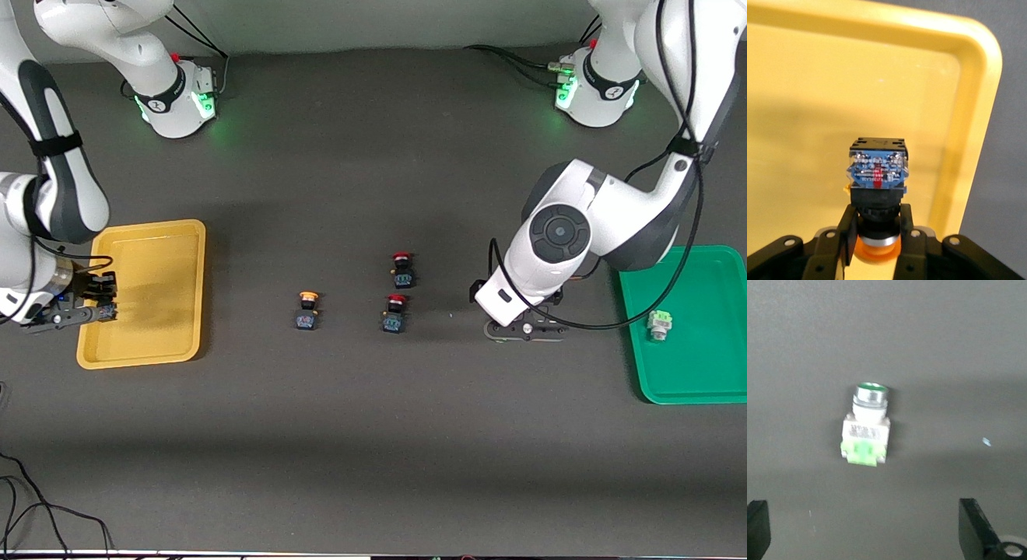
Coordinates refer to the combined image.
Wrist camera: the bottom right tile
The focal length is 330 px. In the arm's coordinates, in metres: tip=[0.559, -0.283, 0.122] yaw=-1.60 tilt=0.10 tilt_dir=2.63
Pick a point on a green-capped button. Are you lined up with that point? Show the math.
Green-capped button: at (865, 428)
Spot straight below the gripper: (878, 452)
Gap right in the image ~ -0.011 m
Gap up in the image ~ 0.020 m
Image right, in the arm's axes = (cos(yaw), sin(yaw)) = (cos(-1.60), sin(-1.60)) = (-0.029, -1.000)
Image up, in the arm's axes = (-sin(yaw), cos(yaw)) = (1.000, -0.029)
Move = gap right * image right + gap up * image up = -0.011 * (-0.029, -1.000) + 0.020 * (1.000, -0.029) = (0.020, 0.010) m
New position = tip + move = (0.559, -0.283) + (0.020, 0.010) = (0.579, -0.273) m
Distance to move = sqrt(0.020**2 + 0.010**2) = 0.022 m
Lined up (within 0.02 m)? 0.022 >= 0.02, so no
